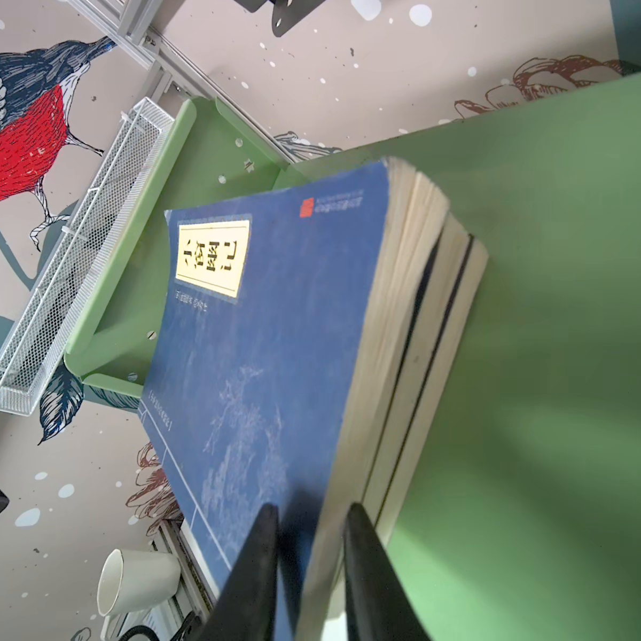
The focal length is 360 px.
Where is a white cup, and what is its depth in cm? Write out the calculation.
Location: (139, 579)
Opposite edges: (97, 594), (167, 599)
Apparent size = √((167 - 97)² + (599 - 594)²) = 70 px
Physical size ≈ 11.1 cm
Depth = focal length · physical size / apparent size = 360 · 11.1 / 70 = 57.1 cm
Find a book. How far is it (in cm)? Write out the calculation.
Location: (324, 279)
Opposite edges: (211, 574), (349, 171)
Apparent size = √((349 - 211)² + (574 - 171)²) = 426 px
Physical size ≈ 13.4 cm
Depth = focal length · physical size / apparent size = 360 · 13.4 / 426 = 11.3 cm
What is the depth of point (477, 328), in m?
0.133
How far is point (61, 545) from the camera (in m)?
0.641
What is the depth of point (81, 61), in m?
0.546
